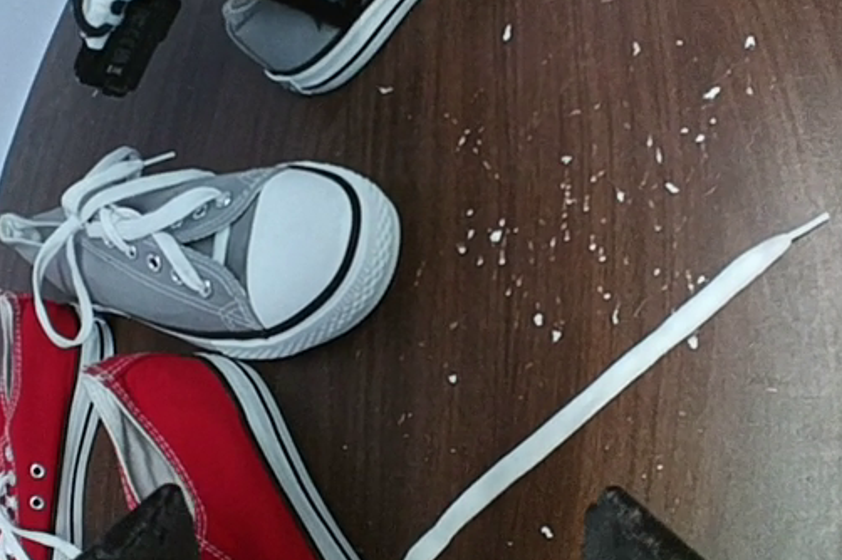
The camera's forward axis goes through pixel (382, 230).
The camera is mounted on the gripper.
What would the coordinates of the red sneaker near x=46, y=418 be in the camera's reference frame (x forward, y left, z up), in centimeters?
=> (27.1, 19.3, -10.7)
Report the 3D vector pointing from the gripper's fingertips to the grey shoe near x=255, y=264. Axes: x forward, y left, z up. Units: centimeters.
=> (13.7, 5.4, 3.9)
